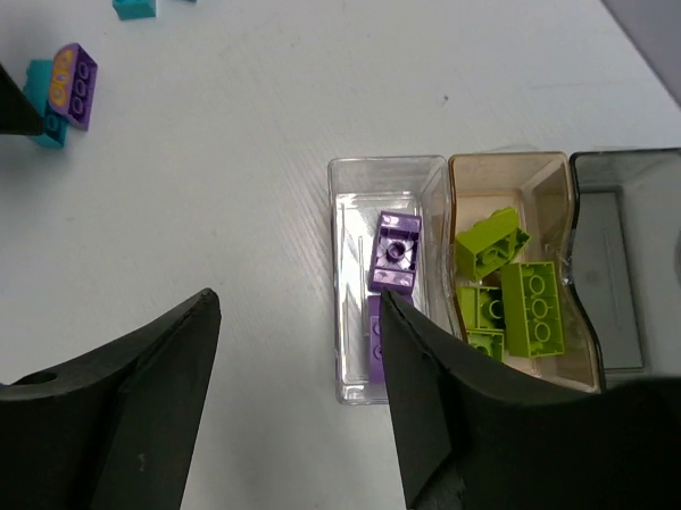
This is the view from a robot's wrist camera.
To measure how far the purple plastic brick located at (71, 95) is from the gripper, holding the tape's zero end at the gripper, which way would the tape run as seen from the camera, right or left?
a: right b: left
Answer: b
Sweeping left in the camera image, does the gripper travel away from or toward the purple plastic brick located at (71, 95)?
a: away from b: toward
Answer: b
